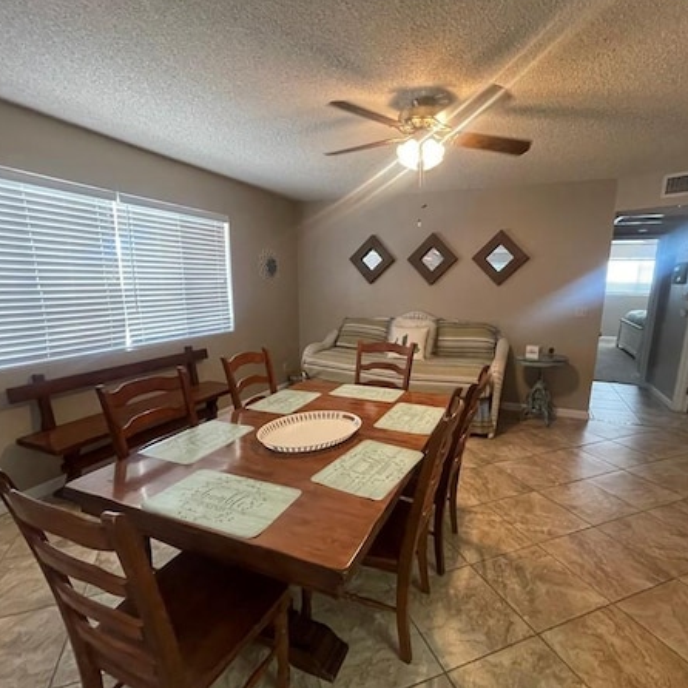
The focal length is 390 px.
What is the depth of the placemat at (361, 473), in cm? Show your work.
Endpoints: (311, 479), (423, 454)
Real size ~ 39.8 cm
Apparent size = sqrt((423 - 311)**2 + (479 - 454)**2) = 115 px
Distance = focal length * real size / apparent size = 390 * 39.8 / 115 = 135.0 cm
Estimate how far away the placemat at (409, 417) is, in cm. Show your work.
Endpoints: (373, 426), (445, 409)
Real size ~ 34.9 cm
Apparent size = sqrt((445 - 373)**2 + (426 - 409)**2) = 74 px
Distance = focal length * real size / apparent size = 390 * 34.9 / 74 = 183.9 cm
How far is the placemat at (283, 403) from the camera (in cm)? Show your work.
Endpoints: (246, 408), (321, 394)
Real size ~ 40.8 cm
Apparent size = sqrt((321 - 246)**2 + (408 - 394)**2) = 76 px
Distance = focal length * real size / apparent size = 390 * 40.8 / 76 = 209.4 cm
